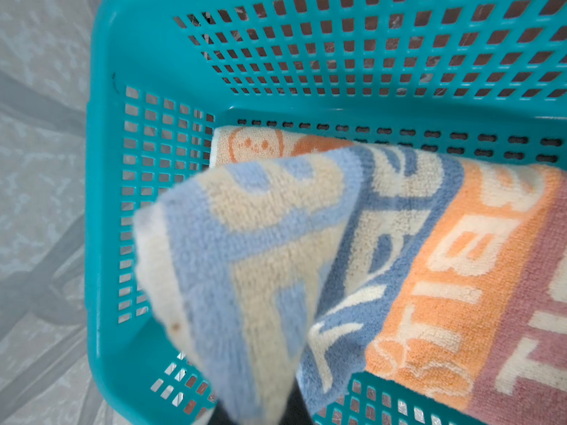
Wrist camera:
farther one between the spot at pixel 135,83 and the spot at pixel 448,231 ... The spot at pixel 135,83.
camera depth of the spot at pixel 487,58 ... 0.131 m.
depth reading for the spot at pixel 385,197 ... 0.106 m.
